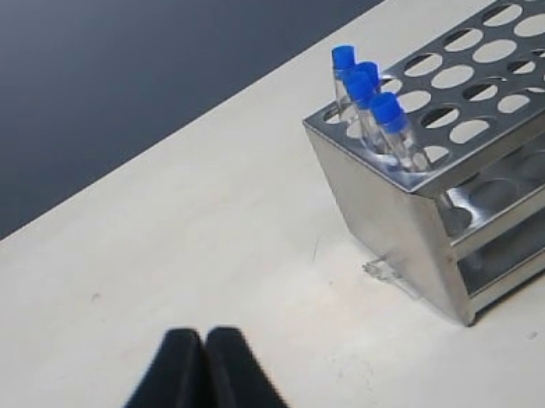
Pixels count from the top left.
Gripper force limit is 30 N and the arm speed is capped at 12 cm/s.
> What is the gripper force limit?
30 N
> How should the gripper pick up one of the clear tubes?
Grip it gently and lift it straight out along its hole.
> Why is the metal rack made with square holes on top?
It isn't; the holes are round.
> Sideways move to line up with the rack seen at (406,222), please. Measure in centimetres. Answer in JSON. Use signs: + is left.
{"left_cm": -10.2}
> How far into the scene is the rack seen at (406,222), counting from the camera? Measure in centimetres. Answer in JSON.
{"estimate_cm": 33.6}
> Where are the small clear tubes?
In the holes at one corner of the metal rack.
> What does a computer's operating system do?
It manages the hardware and runs programs.
